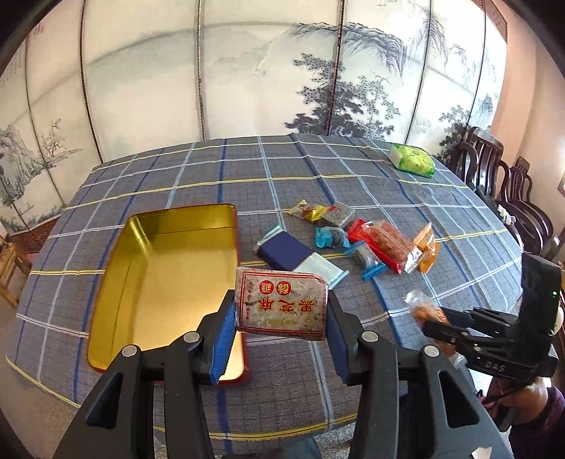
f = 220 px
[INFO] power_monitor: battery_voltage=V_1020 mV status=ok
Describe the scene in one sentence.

A gripper is over a plaid-covered table with a gold tray and assorted wrapped packets, while a second black gripper reaches in from the right near some dark wooden chairs.

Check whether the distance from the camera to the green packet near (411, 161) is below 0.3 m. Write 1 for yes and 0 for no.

0

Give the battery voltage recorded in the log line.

V_1020 mV

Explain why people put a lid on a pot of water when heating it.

A lid keeps the heat in, so the water boils sooner.

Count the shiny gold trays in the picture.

One gold tray

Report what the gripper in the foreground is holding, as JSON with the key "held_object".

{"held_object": "pale packet with red Chinese characters"}

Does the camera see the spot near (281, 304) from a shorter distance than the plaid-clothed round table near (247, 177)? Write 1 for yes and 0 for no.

1

